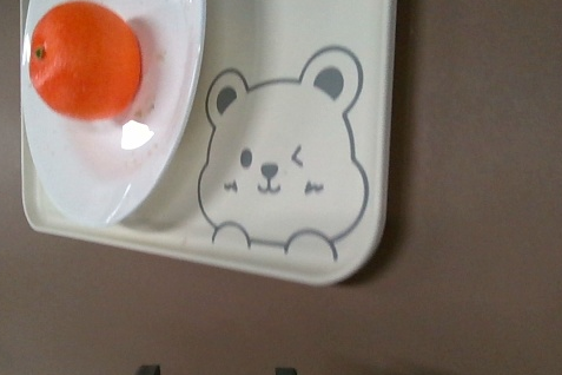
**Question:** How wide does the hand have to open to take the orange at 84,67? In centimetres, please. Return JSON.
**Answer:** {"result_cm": 6.7}

